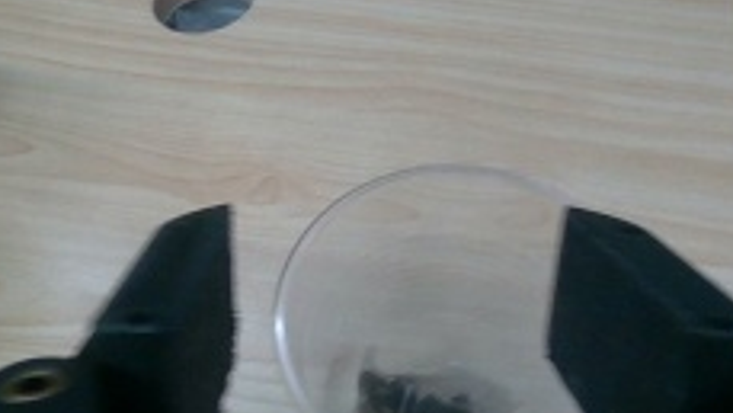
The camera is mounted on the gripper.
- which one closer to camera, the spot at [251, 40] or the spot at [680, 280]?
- The spot at [680, 280].
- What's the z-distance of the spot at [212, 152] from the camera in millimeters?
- 280 millimetres.
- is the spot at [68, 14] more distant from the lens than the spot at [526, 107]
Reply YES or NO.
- YES.
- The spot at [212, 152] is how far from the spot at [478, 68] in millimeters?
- 118 millimetres.
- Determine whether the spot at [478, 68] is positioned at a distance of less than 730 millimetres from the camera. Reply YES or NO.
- YES.
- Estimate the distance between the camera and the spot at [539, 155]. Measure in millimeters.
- 273 millimetres.
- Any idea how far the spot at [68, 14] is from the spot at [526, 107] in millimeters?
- 222 millimetres.
